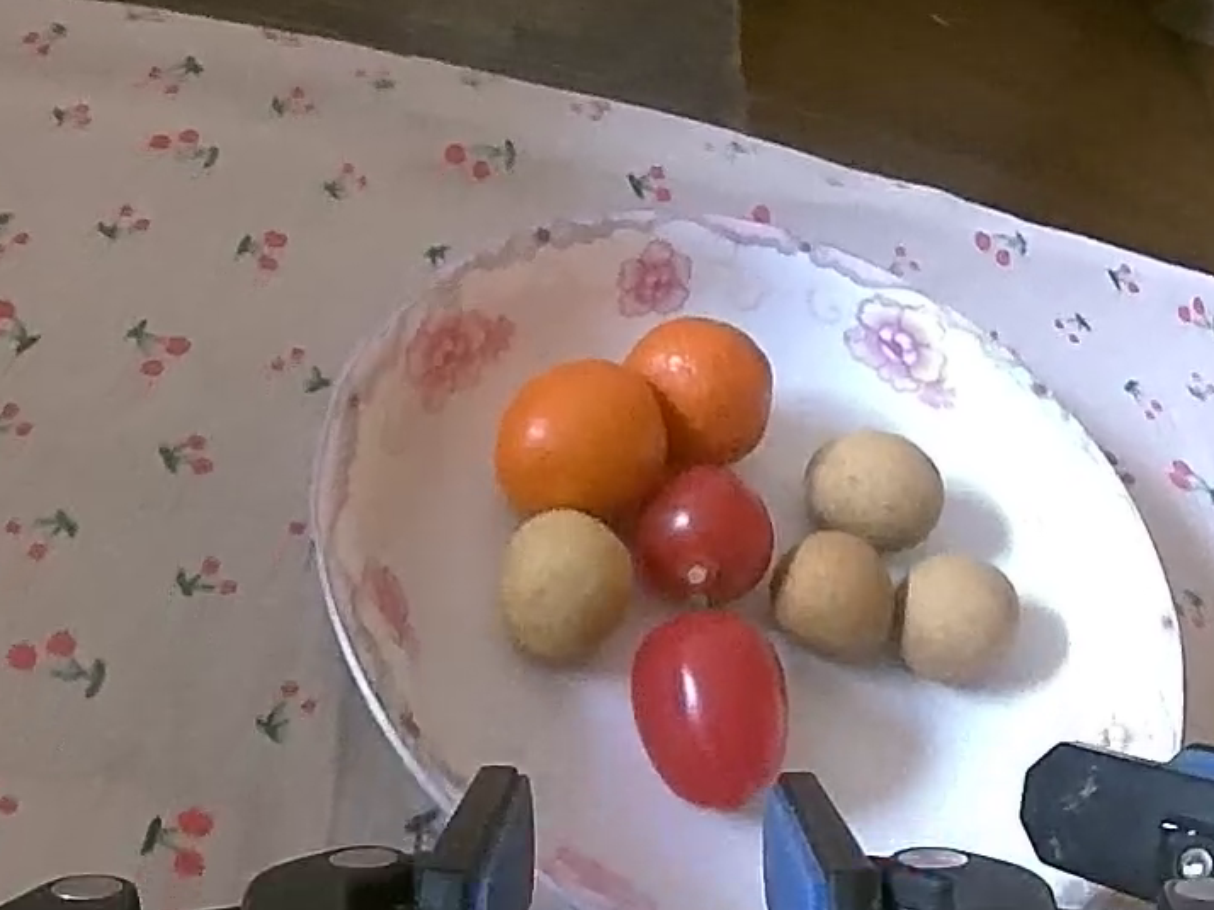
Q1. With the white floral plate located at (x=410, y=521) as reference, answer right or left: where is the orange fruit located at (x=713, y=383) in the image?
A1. Right

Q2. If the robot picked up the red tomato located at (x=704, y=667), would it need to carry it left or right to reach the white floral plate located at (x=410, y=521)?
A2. Left

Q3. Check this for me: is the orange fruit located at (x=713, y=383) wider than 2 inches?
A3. No

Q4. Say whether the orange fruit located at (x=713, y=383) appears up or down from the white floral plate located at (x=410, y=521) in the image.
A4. Up

